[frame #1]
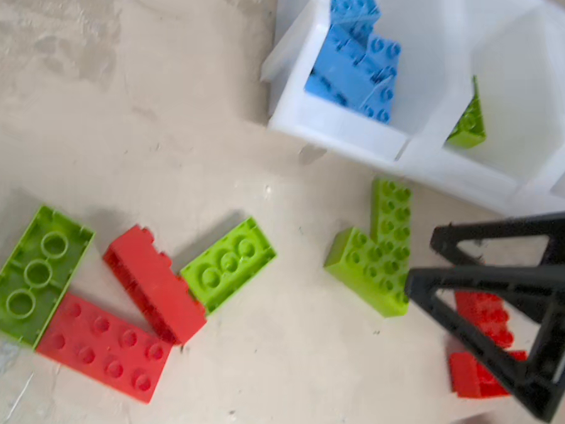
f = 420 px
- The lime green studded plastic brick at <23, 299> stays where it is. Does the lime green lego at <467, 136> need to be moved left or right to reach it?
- left
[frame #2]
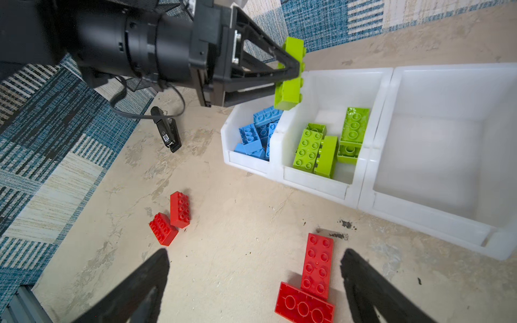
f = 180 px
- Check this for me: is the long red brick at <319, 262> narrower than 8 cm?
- yes
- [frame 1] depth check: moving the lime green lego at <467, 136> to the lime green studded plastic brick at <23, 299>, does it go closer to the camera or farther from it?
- closer
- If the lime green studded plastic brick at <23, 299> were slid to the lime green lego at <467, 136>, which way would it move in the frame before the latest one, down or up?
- up
